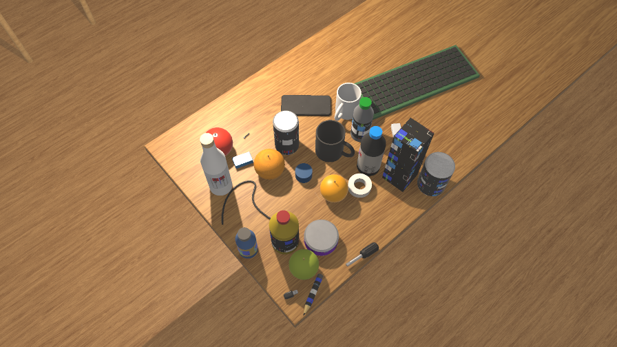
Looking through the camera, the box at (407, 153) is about 122 centimetres away.
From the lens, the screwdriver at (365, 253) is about 126 centimetres away.
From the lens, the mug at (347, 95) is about 148 centimetres away.
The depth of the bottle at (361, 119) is 135 centimetres.
